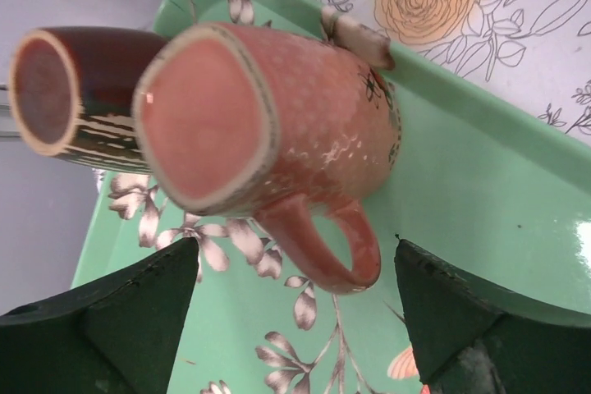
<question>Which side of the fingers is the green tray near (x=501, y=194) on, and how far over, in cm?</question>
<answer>It comes to 8.1 cm to the right.</answer>
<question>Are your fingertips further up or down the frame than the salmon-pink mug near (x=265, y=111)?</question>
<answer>In the frame, the fingertips appear further down.</answer>
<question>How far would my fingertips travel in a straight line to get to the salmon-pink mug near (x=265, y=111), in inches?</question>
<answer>The salmon-pink mug near (x=265, y=111) is 3.1 in away.</answer>
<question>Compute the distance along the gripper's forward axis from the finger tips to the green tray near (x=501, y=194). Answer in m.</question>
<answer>Roughly 0.008 m.</answer>
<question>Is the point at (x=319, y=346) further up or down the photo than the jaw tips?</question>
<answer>The point at (x=319, y=346) is further down in the photo.</answer>
